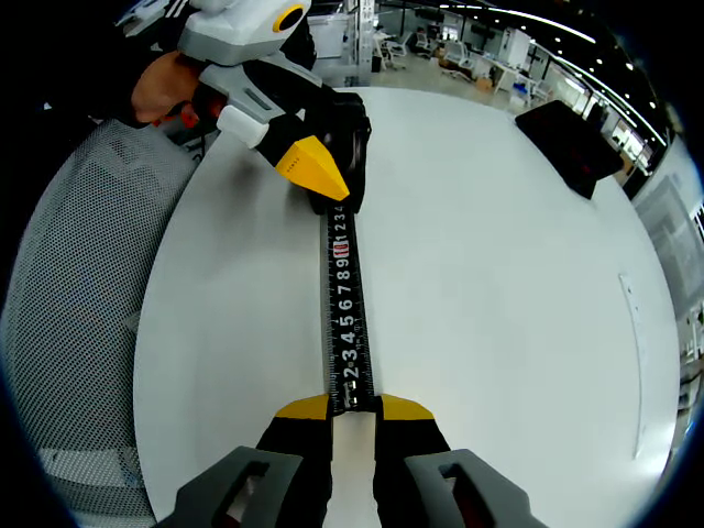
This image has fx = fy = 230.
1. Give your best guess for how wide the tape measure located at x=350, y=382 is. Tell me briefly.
Probably around 2.1 cm.
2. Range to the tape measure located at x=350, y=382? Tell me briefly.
Close to 11.1 cm.
